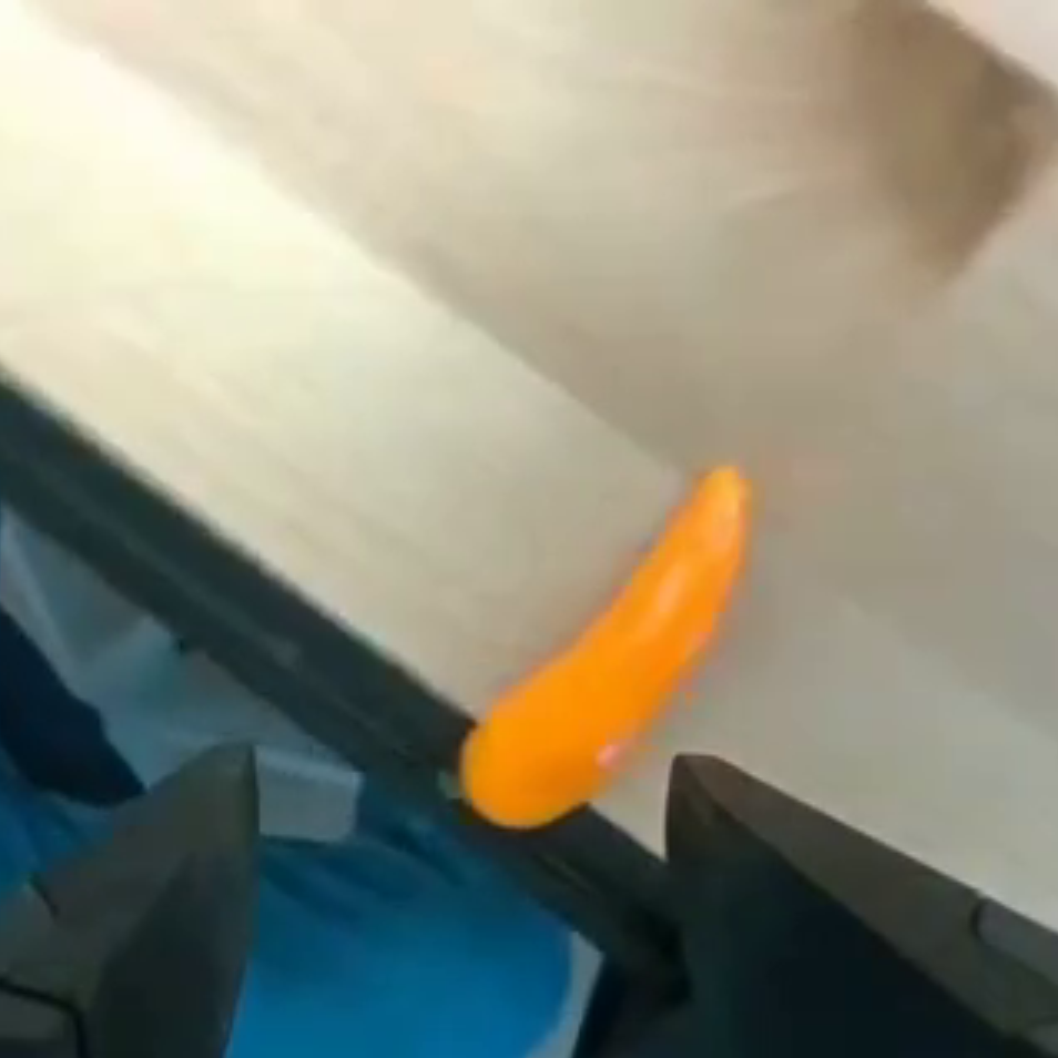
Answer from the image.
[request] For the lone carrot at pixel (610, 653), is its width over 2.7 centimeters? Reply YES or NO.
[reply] NO
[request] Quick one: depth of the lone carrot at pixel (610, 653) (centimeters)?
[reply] 12.6 centimeters
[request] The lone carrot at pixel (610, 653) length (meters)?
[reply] 0.047 meters
